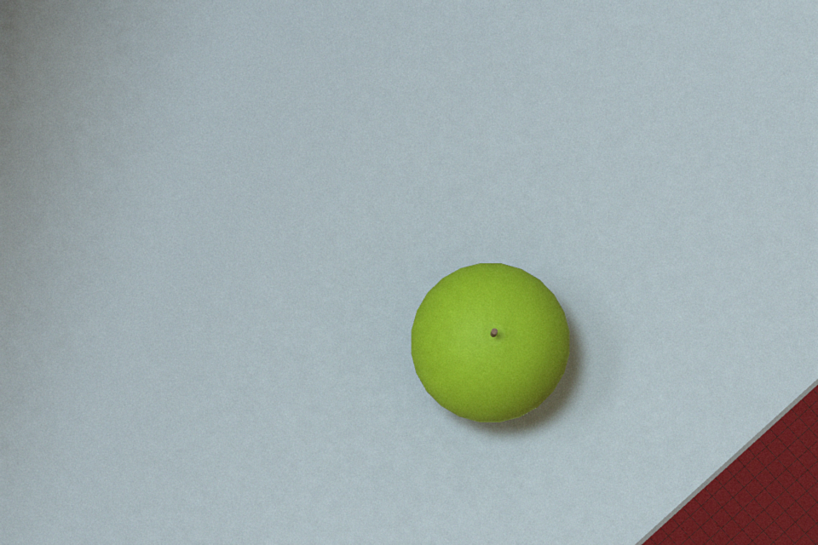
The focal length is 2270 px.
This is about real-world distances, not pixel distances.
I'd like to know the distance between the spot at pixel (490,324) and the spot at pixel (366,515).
0.109 metres

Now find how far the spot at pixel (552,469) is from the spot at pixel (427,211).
0.124 metres

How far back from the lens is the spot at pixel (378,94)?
0.993 metres

